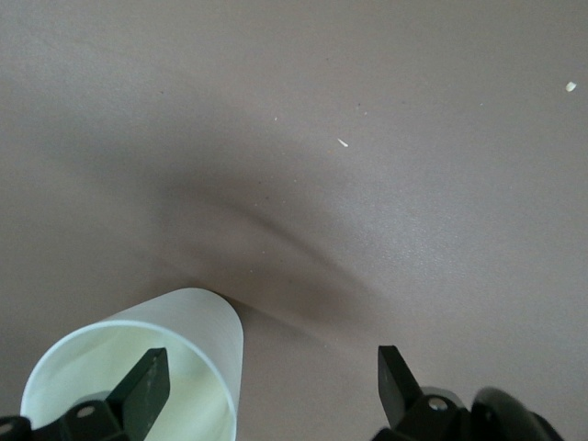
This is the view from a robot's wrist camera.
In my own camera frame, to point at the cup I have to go up.
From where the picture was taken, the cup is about 14 centimetres away.
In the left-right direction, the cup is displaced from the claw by 3 centimetres left.
